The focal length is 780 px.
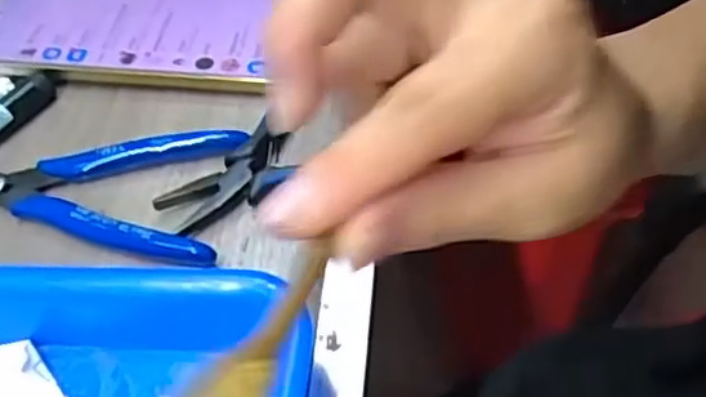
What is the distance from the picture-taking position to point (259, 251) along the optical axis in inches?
12.72

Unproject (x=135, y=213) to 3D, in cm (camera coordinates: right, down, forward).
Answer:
(-9.8, 0.6, 35.7)

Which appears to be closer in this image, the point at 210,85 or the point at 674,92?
the point at 674,92

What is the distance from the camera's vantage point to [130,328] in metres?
0.294

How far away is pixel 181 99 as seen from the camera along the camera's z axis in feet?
1.234

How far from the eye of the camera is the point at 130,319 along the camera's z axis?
292 mm

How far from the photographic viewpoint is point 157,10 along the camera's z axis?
0.399m

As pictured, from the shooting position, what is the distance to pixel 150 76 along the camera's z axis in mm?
373

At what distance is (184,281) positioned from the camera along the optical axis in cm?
28.7

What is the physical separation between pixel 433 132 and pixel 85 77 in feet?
0.864

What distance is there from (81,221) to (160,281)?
0.194ft

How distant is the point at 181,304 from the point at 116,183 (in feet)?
0.294

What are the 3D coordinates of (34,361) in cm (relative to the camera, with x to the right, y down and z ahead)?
(-11.5, 5.9, 29.0)

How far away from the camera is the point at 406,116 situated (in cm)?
16.6

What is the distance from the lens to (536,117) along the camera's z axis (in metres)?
0.179

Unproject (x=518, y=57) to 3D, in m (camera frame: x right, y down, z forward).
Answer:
(0.037, -0.031, 0.170)

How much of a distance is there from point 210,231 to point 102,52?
4.71 inches

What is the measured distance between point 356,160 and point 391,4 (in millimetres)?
37

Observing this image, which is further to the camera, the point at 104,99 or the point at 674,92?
the point at 104,99

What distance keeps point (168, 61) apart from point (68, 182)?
0.249ft
